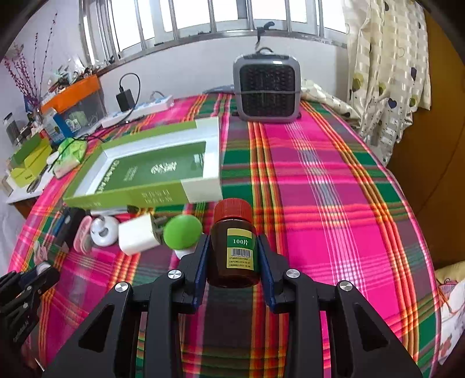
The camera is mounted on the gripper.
Width of the brown pill bottle please. In m, please. Digits only.
Answer:
0.027
Compare the depth of the red cap and the grey heater. Which is farther?
Answer:
grey heater
Of the brown pill bottle and the green knob, which has the smaller depth?
Answer:
brown pill bottle
What distance is the plaid cloth from the camera at (m)? Digits only.
Answer:
0.171
